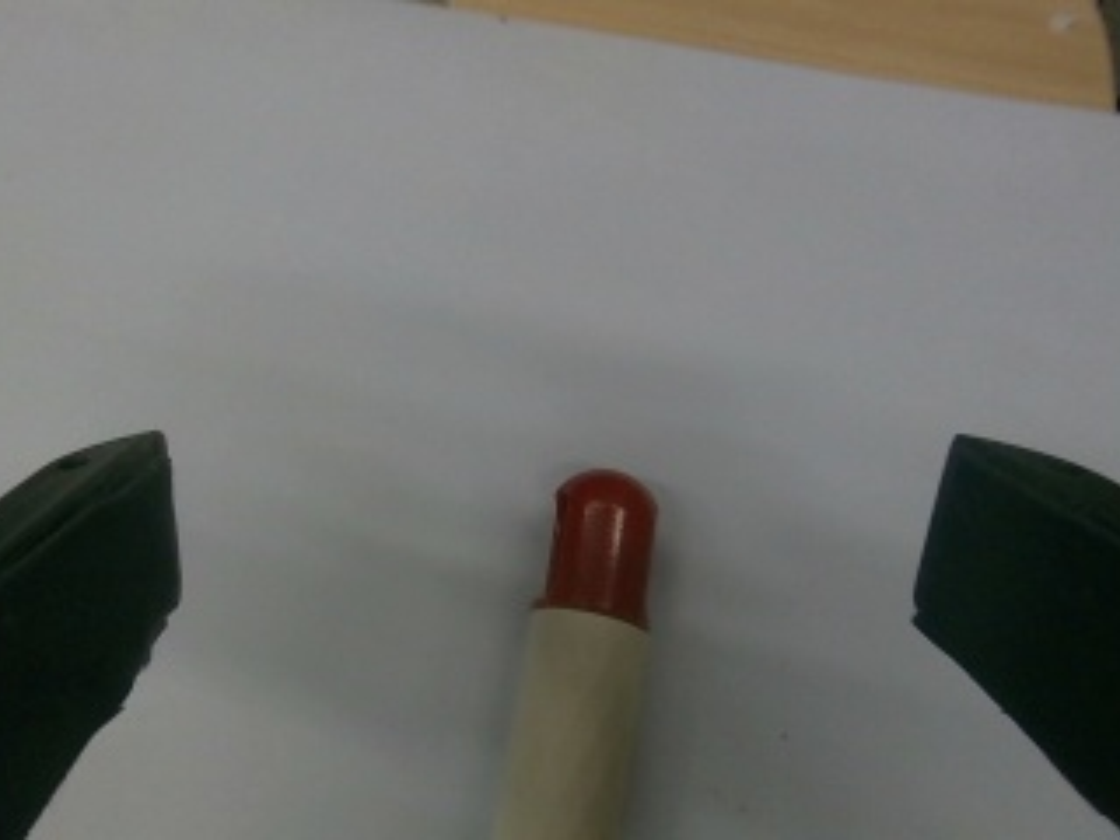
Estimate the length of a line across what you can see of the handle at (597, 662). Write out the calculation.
True size ≈ 2.5 cm
Edge pixels: (528, 650), (649, 671)
Size in pixels = √((649 − 528)² + (671 − 650)²) = 123 px
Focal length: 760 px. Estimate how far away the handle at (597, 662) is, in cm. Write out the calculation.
Distance = focal length × true size ÷ size in pixels = 760 × 2.5 ÷ 123 = 15.4 cm
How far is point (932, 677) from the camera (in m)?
0.16
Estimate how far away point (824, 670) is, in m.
0.16
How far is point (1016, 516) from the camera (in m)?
0.07
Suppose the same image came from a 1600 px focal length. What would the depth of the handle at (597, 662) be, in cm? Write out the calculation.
Distance = focal length × true size ÷ size in pixels = 1600 × 2.5 ÷ 123 = 32.5 cm
